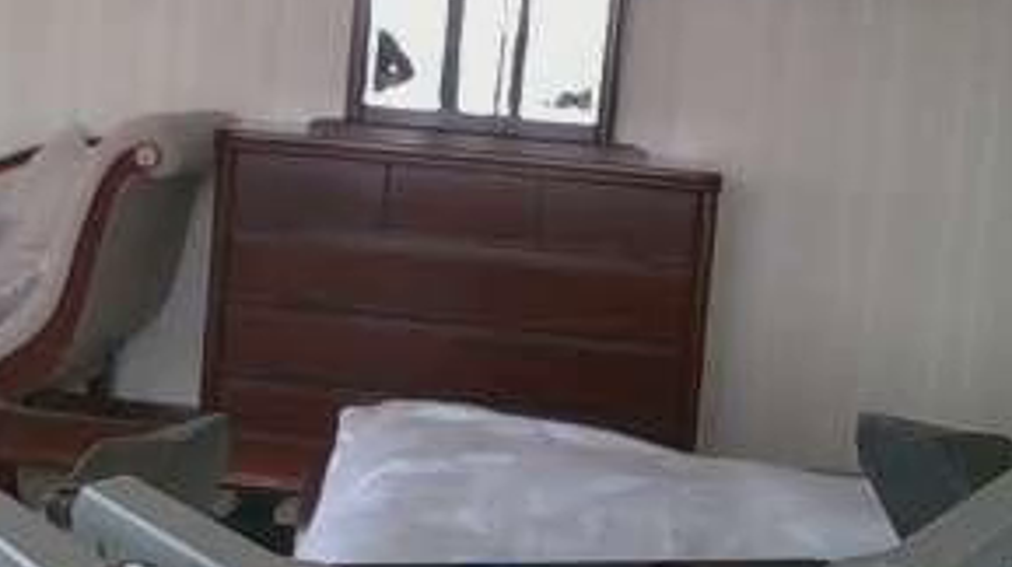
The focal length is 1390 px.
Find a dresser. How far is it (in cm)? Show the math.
Location: (509, 274)
Edges: (212, 294), (701, 328)
Apparent size = √((701 − 212)² + (328 − 294)²) = 490 px
Actual size ≈ 112.2 cm
Distance = focal length × actual size ÷ apparent size = 1390 × 112.2 ÷ 490 = 318.3 cm
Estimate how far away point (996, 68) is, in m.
3.548
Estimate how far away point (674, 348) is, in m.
3.150
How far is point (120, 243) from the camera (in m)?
3.038
